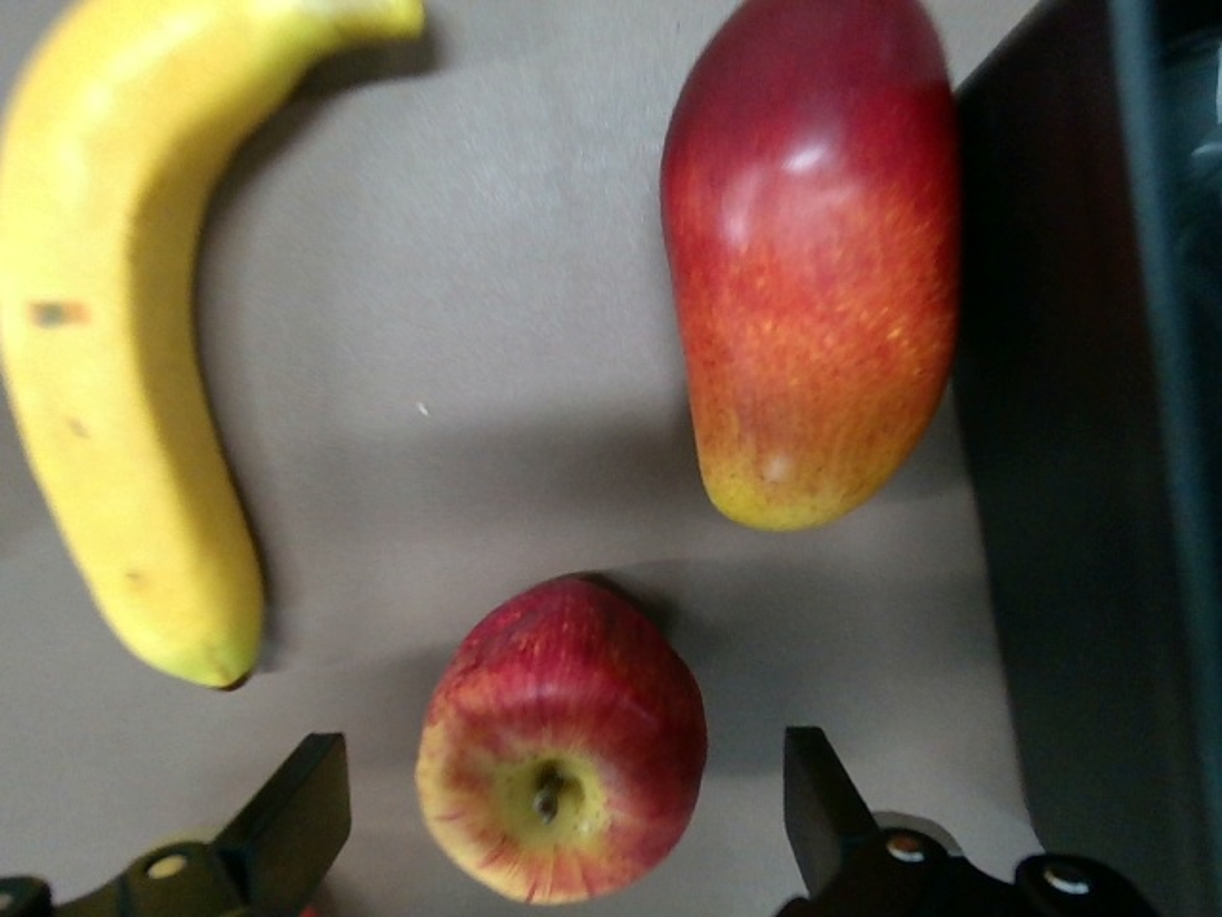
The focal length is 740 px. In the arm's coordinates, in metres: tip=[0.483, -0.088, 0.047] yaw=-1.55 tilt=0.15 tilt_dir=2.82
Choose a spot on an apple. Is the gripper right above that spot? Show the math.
Apple: at (562, 744)
Where the gripper would land: (570, 746)
Offset right in the image ≈ -0.002 m
Offset up in the image ≈ 0.002 m
Image right, in the arm's axes = (cos(yaw), sin(yaw)) = (cos(-1.55), sin(-1.55)) = (0.021, -1.000)
Image up, in the arm's axes = (-sin(yaw), cos(yaw)) = (1.000, 0.021)
Move = offset right × image right + offset up × image up = -0.002 × (0.021, -1.000) + 0.002 × (1.000, 0.021) = (0.002, 0.002) m
Target = tip + move = (0.483, -0.088) + (0.002, 0.002) = (0.485, -0.086) m
Length of the move = √(0.002² + 0.002²) = 0.003 m
Lined up (within 0.02 m)? 0.003 < 0.02, so yes
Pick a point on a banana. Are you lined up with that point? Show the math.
Banana: at (134, 106)
Where the gripper would land: (570, 746)
Offset right in the image ≈ -0.095 m
Offset up in the image ≈ 0.141 m
Image right, in the arm's axes = (cos(yaw), sin(yaw)) = (cos(-1.55), sin(-1.55)) = (0.021, -1.000)
Image up, in the arm's axes = (-sin(yaw), cos(yaw)) = (1.000, 0.021)
Move = offset right × image right + offset up × image up = -0.095 × (0.021, -1.000) + 0.141 × (1.000, 0.021) = (0.139, 0.098) m
Target = tip + move = (0.483, -0.088) + (0.139, 0.098) = (0.622, 0.010) m
Length of the move = √(0.139² + 0.098²) = 0.170 m
Lined up (within 0.02 m)? 0.170 ≥ 0.02, so no
